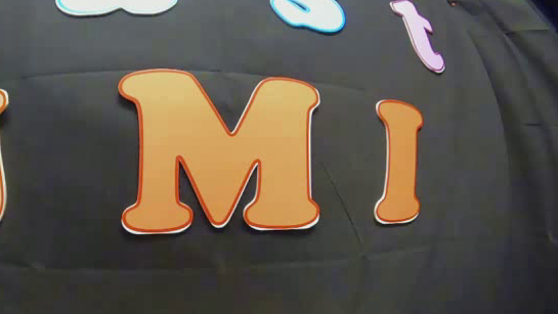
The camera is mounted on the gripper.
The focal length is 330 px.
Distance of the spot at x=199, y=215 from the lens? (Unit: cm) It's about 58.6 centimetres away.
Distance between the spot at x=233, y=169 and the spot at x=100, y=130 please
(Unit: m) About 0.256 metres.
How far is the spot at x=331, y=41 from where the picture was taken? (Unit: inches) Maybe 28.8 inches.
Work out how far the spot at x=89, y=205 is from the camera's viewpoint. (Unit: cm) 50.4 centimetres.
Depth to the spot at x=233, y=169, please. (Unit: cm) 60.7 centimetres.
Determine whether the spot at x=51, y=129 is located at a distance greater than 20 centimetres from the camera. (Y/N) Y
